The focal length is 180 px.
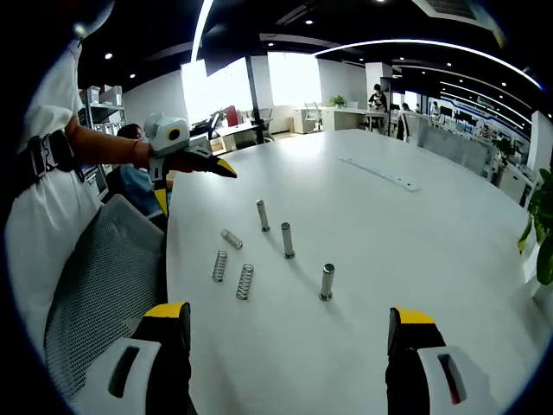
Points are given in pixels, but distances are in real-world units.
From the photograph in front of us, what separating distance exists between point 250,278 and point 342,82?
6088mm

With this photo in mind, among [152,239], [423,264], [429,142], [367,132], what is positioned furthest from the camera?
[367,132]

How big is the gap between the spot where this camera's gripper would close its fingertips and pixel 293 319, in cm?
8.4

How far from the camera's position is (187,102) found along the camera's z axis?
10.096ft

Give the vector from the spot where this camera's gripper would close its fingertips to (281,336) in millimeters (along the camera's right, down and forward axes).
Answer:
(-7, 67, 49)

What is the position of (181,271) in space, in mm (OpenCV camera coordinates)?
(-170, 83, 260)

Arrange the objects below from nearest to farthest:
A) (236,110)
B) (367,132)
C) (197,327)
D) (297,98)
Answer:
(197,327) → (367,132) → (236,110) → (297,98)

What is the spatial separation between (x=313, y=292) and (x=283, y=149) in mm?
661

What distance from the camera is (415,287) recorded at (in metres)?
0.19

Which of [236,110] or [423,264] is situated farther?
[236,110]

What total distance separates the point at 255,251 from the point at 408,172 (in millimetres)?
533

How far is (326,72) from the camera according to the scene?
12.759 feet

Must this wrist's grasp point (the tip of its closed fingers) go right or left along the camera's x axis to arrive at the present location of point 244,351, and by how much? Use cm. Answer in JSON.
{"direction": "left", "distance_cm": 4.7}

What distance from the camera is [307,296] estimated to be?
214 millimetres

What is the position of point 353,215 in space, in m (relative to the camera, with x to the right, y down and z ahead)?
(0.133, -0.009, 0.333)

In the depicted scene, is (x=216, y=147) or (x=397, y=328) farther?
(x=216, y=147)

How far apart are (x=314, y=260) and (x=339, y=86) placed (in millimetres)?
5912

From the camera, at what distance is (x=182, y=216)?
0.40m

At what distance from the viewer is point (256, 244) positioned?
11.79 inches

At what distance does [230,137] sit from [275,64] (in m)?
2.70

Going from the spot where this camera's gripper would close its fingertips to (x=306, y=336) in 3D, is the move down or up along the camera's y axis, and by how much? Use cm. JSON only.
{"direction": "down", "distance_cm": 6.6}

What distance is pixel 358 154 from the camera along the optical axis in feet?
2.06

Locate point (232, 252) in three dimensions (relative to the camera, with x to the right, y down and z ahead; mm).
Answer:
(-85, 52, 290)

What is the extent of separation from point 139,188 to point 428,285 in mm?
1132

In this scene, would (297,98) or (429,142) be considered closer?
(429,142)

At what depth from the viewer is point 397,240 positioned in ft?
0.87

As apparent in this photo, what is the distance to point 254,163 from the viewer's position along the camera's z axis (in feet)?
2.04
